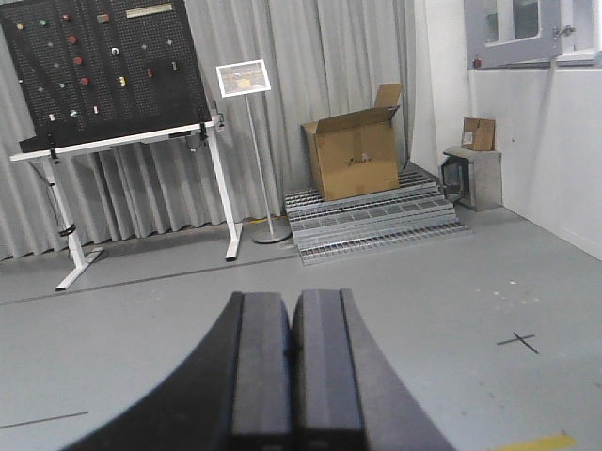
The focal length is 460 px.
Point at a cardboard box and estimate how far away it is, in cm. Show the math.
Position in the image: (480, 131)
Opposite edges: (478, 118), (478, 150)
Span in pixels = 150 - 118 = 32 px
Real span ≈ 19.5 cm
Distance = focal length * real span / span in pixels = 460 * 19.5 / 32 = 280.3 cm
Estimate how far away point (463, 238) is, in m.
2.592
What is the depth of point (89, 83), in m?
2.566
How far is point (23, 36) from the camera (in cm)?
250.2
